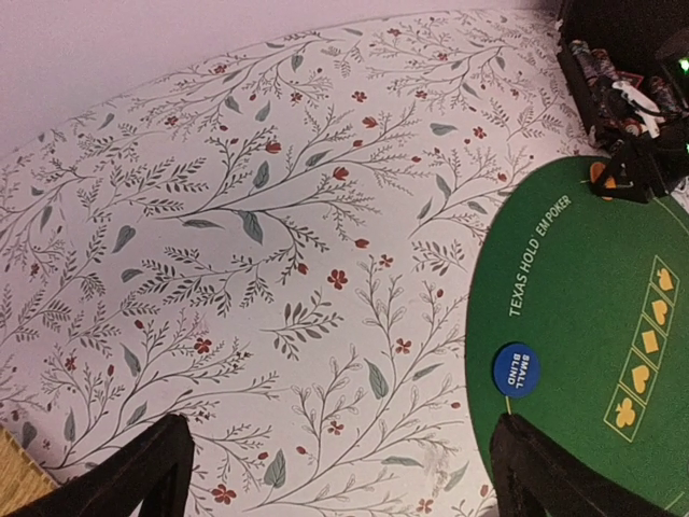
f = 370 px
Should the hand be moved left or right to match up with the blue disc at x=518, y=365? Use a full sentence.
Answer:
For alignment with the blue disc at x=518, y=365, the direction of travel is right.
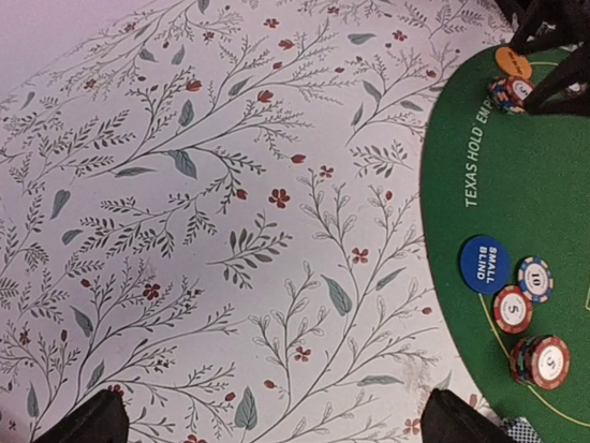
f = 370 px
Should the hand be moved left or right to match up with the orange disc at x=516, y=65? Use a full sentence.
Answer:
For alignment with the orange disc at x=516, y=65, the direction of travel is right.
